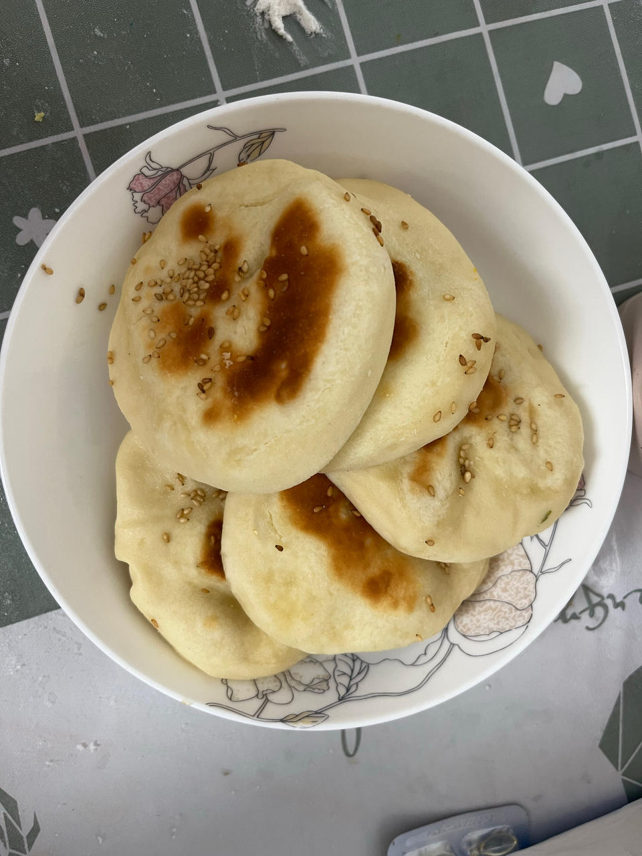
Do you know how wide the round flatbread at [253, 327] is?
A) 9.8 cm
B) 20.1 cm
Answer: A) 9.8 cm
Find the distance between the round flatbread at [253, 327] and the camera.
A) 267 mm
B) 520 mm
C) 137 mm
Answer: A) 267 mm
